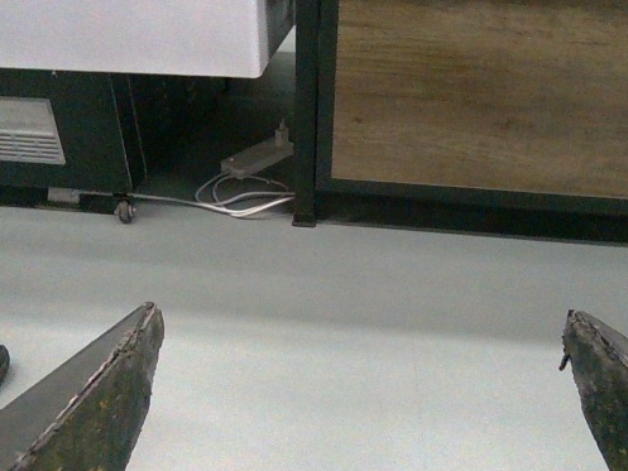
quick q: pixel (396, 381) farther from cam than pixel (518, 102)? No.
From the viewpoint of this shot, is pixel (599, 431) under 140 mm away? Yes.
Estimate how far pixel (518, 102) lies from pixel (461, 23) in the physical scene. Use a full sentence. The distance from pixel (461, 23) to pixel (518, 102) is 174 mm.
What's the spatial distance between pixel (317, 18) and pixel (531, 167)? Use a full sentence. Pixel (317, 18) and pixel (531, 167) are 475 mm apart.
